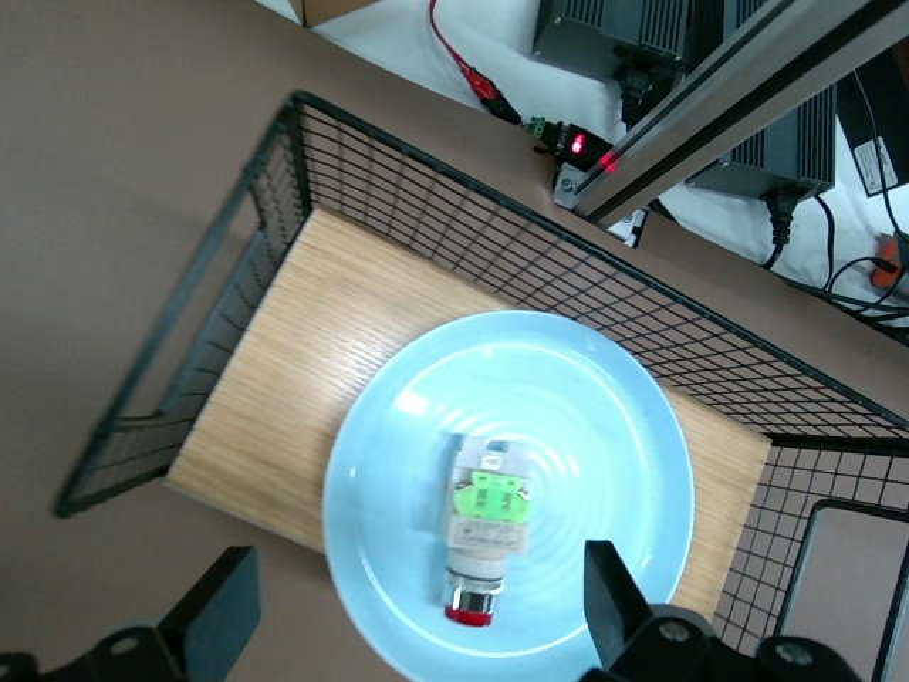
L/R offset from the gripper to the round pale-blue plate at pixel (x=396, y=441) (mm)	20 left
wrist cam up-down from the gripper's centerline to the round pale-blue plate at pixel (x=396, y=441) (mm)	7 up
